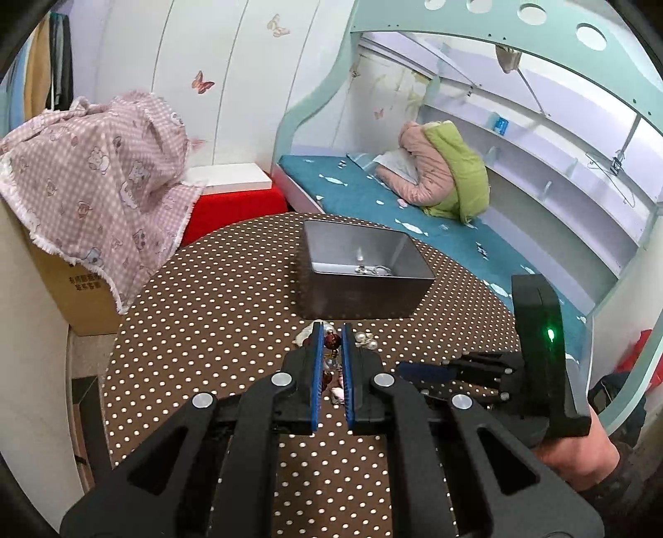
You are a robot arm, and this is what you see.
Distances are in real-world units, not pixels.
Kindly provide the distance between point x=513, y=168 and point x=436, y=308. A rough figure will do. Write numbers in words. one hundred fifty-six centimetres
How much farther from the viewer is point x=513, y=168 than point x=157, y=185? A rough figure will do. Write numbers in words. forty-six centimetres
Which lies at a shorter distance from the camera: point x=241, y=202 or point x=436, y=308? point x=436, y=308
